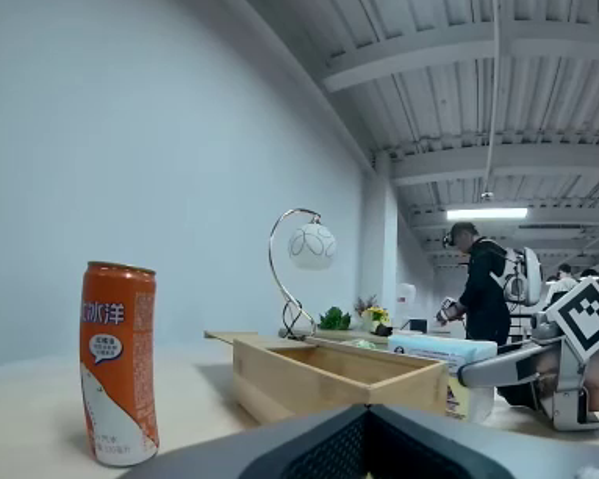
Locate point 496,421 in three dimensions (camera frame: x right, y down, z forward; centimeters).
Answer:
(21.4, 19.8, 15.1)

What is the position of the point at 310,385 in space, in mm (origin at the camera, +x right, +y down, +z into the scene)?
(4, 105, 151)

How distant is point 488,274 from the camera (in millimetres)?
1069

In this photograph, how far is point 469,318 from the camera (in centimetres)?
112.5

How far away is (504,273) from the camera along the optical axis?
1027mm

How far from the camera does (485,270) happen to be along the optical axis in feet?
3.573

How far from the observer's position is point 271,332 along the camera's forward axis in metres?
1.326

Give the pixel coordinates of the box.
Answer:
(326, 376)

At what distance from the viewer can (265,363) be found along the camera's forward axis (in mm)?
210

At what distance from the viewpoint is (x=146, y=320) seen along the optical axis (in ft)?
0.577

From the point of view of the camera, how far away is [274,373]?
194mm
